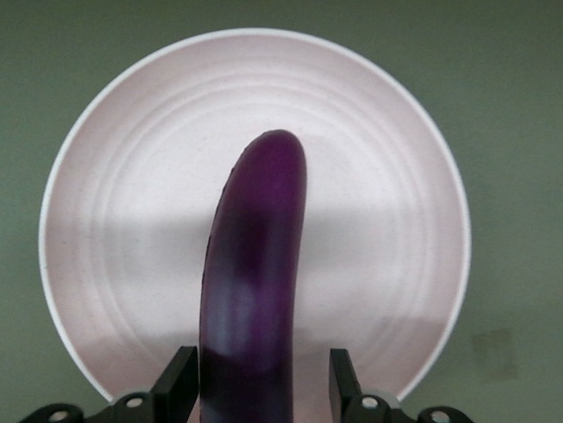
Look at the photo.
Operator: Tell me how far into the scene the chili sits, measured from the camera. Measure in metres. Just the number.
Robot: Can't see any chili.
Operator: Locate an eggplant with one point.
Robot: x=249, y=307
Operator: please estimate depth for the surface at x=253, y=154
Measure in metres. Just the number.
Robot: 0.172
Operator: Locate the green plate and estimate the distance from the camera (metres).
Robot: Not found.
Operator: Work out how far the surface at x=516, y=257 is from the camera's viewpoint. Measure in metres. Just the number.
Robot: 0.203
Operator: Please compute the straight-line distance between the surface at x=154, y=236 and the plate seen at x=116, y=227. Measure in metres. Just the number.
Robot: 0.019
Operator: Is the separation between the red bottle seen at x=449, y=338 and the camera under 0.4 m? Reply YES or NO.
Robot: Not in this picture.
